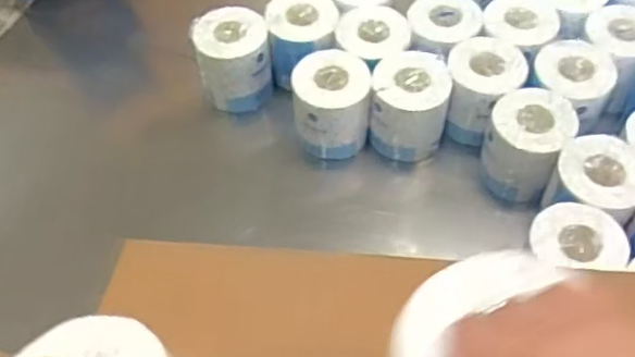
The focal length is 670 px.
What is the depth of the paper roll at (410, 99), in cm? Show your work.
Endpoints: (410, 50), (410, 162)
Actual size ≈ 14.6 cm
Apparent size = 162 − 50 = 112 px
Depth = focal length × actual size ÷ apparent size = 670 × 14.6 ÷ 112 = 87.3 cm
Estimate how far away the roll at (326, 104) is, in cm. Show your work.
Endpoints: (331, 49), (331, 159)
Actual size ≈ 14.5 cm
Apparent size = 159 − 49 = 110 px
Depth = focal length × actual size ÷ apparent size = 670 × 14.5 ÷ 110 = 88.3 cm
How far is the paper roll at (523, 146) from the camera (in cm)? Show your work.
Endpoints: (552, 92), (491, 192)
Actual size ≈ 14.7 cm
Apparent size = √((552 − 491)² + (192 − 92)²) = 117 px
Depth = focal length × actual size ÷ apparent size = 670 × 14.7 ÷ 117 = 84.2 cm
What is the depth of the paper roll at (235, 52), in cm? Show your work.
Endpoints: (231, 6), (231, 112)
Actual size ≈ 14.8 cm
Apparent size = 112 − 6 = 106 px
Depth = focal length × actual size ÷ apparent size = 670 × 14.8 ÷ 106 = 93.5 cm
